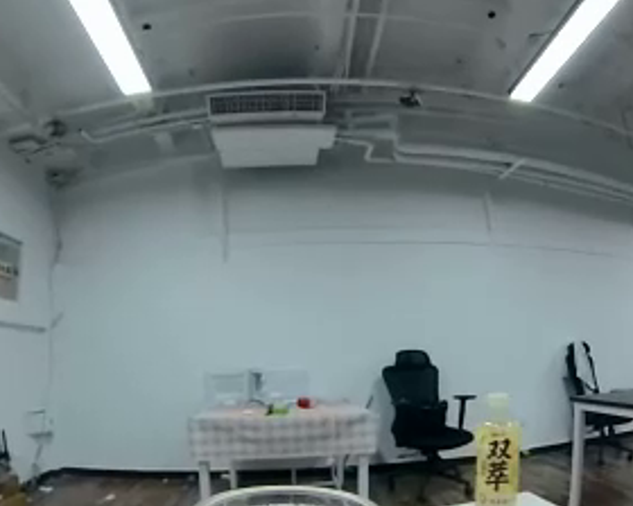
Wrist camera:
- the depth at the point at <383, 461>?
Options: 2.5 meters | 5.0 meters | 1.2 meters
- 2.5 meters
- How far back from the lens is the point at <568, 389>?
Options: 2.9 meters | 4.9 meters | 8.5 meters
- 2.9 meters
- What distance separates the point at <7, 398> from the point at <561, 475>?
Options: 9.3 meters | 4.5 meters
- 4.5 meters
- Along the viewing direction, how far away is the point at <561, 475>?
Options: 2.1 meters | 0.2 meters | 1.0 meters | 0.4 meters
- 2.1 meters
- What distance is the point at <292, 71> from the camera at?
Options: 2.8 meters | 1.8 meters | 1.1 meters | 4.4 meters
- 2.8 meters
